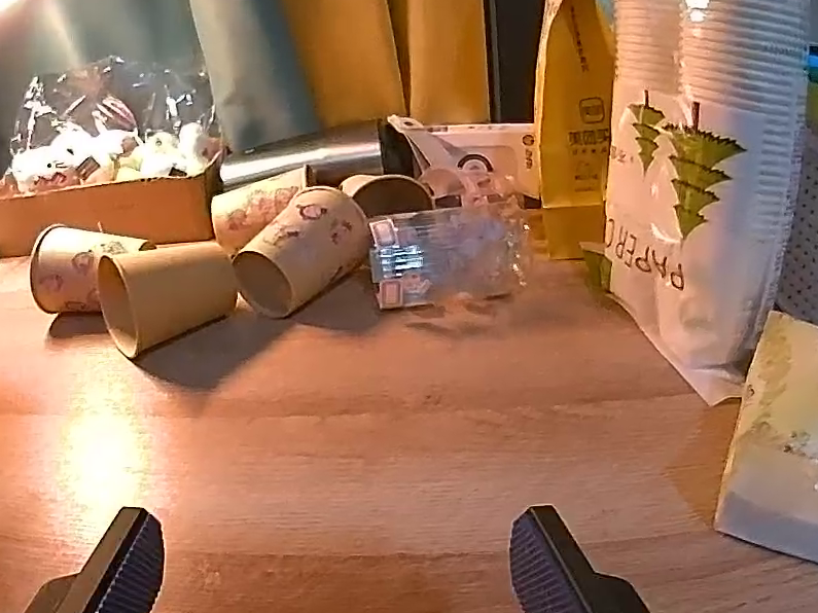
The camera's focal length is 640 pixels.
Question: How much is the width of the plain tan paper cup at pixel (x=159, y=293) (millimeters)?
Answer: 58mm.

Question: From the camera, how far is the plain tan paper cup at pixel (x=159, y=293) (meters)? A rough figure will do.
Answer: 0.39m.

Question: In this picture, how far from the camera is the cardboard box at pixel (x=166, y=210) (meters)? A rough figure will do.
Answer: 0.57m.

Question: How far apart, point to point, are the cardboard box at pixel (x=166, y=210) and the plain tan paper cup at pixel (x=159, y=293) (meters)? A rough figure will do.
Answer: 0.21m.

